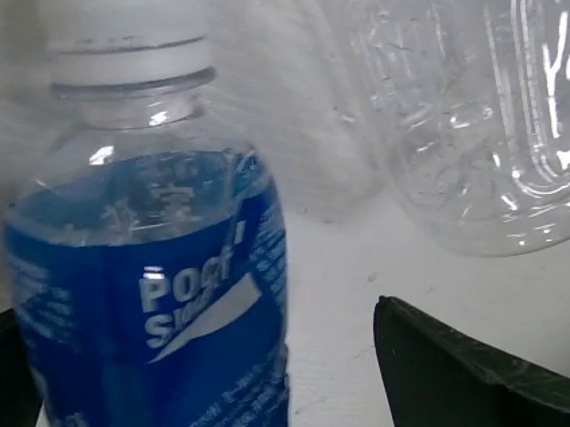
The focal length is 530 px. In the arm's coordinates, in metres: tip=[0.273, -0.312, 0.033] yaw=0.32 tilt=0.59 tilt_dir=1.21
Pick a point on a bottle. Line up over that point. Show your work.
Bottle: pixel (144, 231)
Spot straight below the gripper: (213, 306)
Offset right in the picture ~ -0.026 m
Offset up in the picture ~ 0.042 m
Picture right, in the arm's axes = (cos(yaw), sin(yaw)) = (cos(0.32), sin(0.32)) = (0.949, 0.315)
Picture up, in the arm's axes = (-sin(yaw), cos(yaw)) = (-0.315, 0.949)
Move = offset right * picture right + offset up * picture up = -0.026 * (0.949, 0.315) + 0.042 * (-0.315, 0.949) = (-0.038, 0.032) m
Goal = tip + move = (0.273, -0.312) + (-0.038, 0.032) = (0.235, -0.280) m
Length of the move = sqrt((-0.038)**2 + 0.032**2) = 0.050 m
Lined up to begin with (within 0.02 m)? 0.050 >= 0.02, so no
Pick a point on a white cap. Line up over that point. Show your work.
White cap: pixel (120, 11)
Spot straight below the gripper: (213, 306)
Offset right in the picture ~ -0.015 m
Offset up in the picture ~ 0.076 m
Picture right, in the arm's axes = (cos(yaw), sin(yaw)) = (cos(0.32), sin(0.32)) = (0.949, 0.315)
Picture up, in the arm's axes = (-sin(yaw), cos(yaw)) = (-0.315, 0.949)
Move = offset right * picture right + offset up * picture up = -0.015 * (0.949, 0.315) + 0.076 * (-0.315, 0.949) = (-0.038, 0.067) m
Goal = tip + move = (0.273, -0.312) + (-0.038, 0.067) = (0.235, -0.245) m
Length of the move = sqrt((-0.038)**2 + 0.067**2) = 0.077 m
Lined up to begin with (within 0.02 m)? 0.077 >= 0.02, so no
